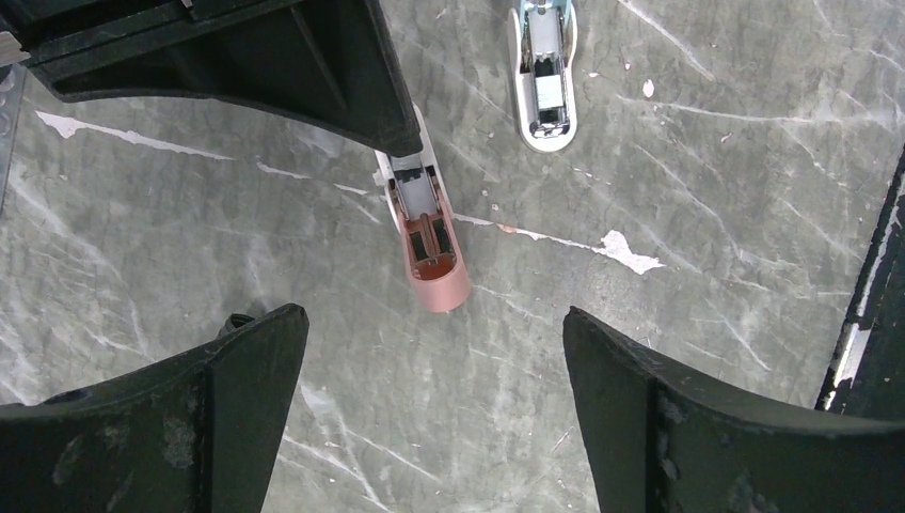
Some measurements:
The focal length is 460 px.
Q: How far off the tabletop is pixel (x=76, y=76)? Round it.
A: 0.10 meters
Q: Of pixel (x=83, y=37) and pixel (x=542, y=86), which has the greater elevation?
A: Pixel (x=83, y=37)
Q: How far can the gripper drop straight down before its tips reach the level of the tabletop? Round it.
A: 0.09 meters
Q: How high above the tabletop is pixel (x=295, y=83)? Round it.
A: 0.07 meters
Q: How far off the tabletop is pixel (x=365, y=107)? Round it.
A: 0.06 meters
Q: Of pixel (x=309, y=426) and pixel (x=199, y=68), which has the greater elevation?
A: Pixel (x=199, y=68)
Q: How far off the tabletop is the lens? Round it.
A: 0.24 meters
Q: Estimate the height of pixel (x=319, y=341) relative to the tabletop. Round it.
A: 0.00 meters
